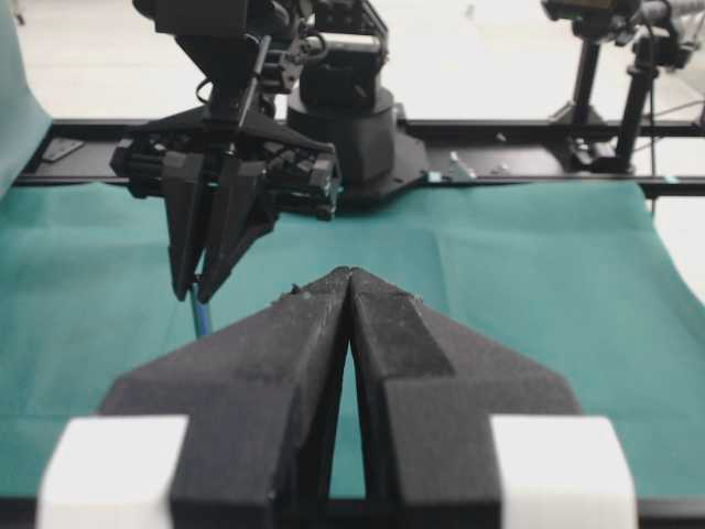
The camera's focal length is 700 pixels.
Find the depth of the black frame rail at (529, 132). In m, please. It's about 0.835m away.
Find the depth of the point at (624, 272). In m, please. It's about 0.603m away.
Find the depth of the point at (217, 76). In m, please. It's about 0.374m away.
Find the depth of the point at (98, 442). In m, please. It's about 0.055m away.
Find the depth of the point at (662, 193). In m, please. It's about 0.739m away.
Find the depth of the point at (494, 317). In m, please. It's about 0.551m away.
